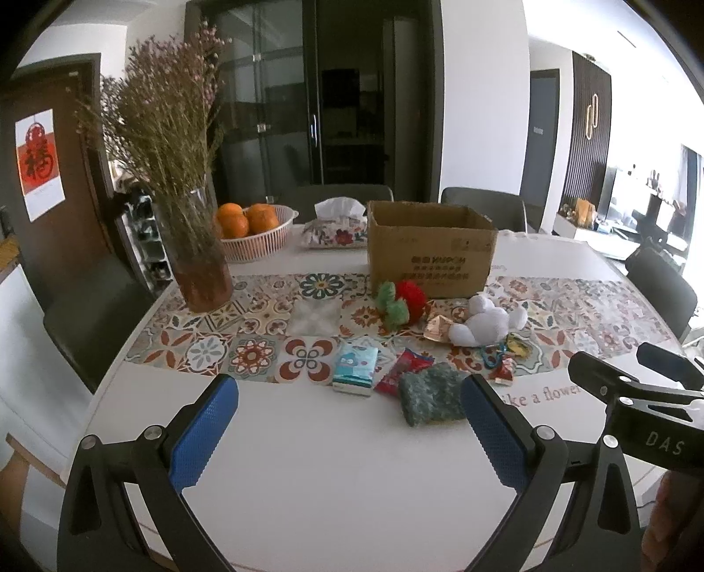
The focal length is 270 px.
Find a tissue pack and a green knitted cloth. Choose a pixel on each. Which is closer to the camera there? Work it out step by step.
Tissue pack: at (355, 370), depth ~ 35.9 cm
Green knitted cloth: at (431, 394), depth ~ 31.8 cm
Depths: 31.8 < 35.9
Answer: green knitted cloth
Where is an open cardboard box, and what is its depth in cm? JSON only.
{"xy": [429, 249], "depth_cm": 44.8}
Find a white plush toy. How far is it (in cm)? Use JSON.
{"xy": [486, 324], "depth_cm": 38.9}
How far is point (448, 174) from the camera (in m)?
1.452
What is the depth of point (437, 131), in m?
1.296
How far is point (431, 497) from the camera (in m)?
0.237
